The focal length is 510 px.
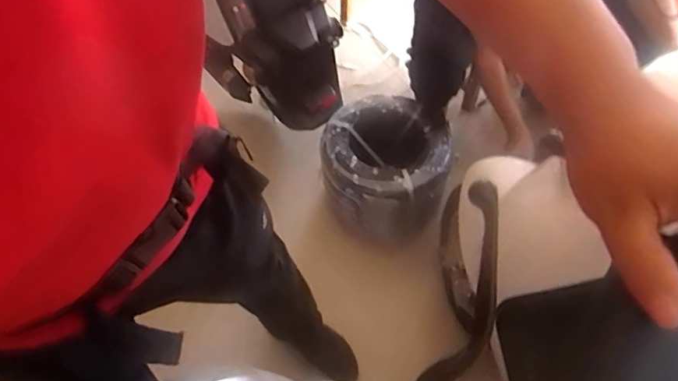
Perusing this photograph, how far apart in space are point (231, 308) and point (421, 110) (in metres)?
0.674

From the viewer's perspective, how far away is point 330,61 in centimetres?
129.2

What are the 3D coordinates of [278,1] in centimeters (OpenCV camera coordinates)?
(-14.3, -44.8, 121.4)

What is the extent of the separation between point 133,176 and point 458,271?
0.904m

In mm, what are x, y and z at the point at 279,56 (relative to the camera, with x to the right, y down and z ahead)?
(-145, -325, 1245)

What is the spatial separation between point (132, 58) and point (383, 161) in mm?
1088

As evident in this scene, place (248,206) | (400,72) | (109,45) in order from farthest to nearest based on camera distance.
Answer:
(400,72)
(248,206)
(109,45)

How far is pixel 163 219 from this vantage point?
398 millimetres

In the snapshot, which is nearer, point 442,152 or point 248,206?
point 248,206

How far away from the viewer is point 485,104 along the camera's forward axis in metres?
1.637

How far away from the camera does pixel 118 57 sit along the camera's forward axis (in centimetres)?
24.3

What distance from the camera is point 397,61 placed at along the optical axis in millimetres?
1831

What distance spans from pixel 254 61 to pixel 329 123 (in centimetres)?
24.0

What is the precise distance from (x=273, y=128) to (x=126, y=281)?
123.1 cm

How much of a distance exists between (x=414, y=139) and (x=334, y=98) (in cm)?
23.0

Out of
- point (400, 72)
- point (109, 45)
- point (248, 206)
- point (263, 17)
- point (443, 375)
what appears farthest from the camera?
point (400, 72)

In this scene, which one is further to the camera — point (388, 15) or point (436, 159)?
point (388, 15)

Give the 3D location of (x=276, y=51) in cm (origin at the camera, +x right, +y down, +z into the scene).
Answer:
(-15.2, -33.6, 124.0)

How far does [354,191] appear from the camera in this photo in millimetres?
1215

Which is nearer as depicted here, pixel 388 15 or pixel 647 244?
pixel 647 244

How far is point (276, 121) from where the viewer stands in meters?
1.631

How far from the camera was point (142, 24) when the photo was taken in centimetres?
24.3

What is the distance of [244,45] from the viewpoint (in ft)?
4.040
